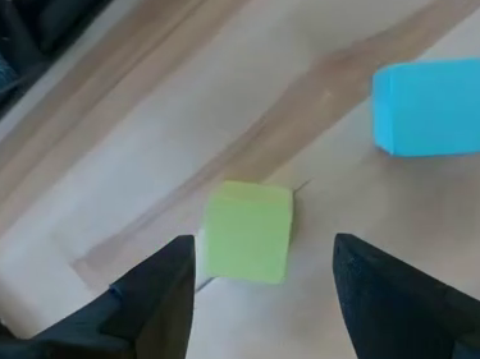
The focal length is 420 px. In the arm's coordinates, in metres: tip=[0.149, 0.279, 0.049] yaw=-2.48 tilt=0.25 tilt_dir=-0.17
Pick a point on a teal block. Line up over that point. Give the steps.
Teal block: pixel (432, 99)
Spot straight below the gripper: (279, 223)
Offset right in the image ≈ 0.048 m
Offset up in the image ≈ 0.042 m
Image right, in the arm's axes = (cos(yaw), sin(yaw)) = (cos(-2.48), sin(-2.48)) = (-0.789, -0.614)
Image up, in the arm's axes = (-sin(yaw), cos(yaw)) = (0.614, -0.789)
Move = offset right * image right + offset up * image up = 0.048 * (-0.789, -0.614) + 0.042 * (0.614, -0.789) = (-0.012, -0.063) m
New position = tip + move = (0.149, 0.279) + (-0.012, -0.063) = (0.137, 0.216) m
Length of the move = sqrt((-0.012)^2 + (-0.063)^2) = 0.064 m
Lined up to begin with (within 0.02 m)? 0.064 >= 0.02, so no
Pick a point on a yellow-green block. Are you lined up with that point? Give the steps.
Yellow-green block: pixel (247, 217)
Spot straight below the gripper: (279, 223)
Offset right in the image ≈ -0.010 m
Offset up in the image ≈ 0.002 m
Image right, in the arm's axes = (cos(yaw), sin(yaw)) = (cos(-2.48), sin(-2.48)) = (-0.789, -0.614)
Image up, in the arm's axes = (-sin(yaw), cos(yaw)) = (0.614, -0.789)
Move = offset right * image right + offset up * image up = -0.010 * (-0.789, -0.614) + 0.002 * (0.614, -0.789) = (0.009, 0.005) m
New position = tip + move = (0.149, 0.279) + (0.009, 0.005) = (0.158, 0.284) m
Length of the move = sqrt(0.009^2 + 0.005^2) = 0.010 m
Lined up (within 0.02 m)? 0.010 < 0.02, so yes
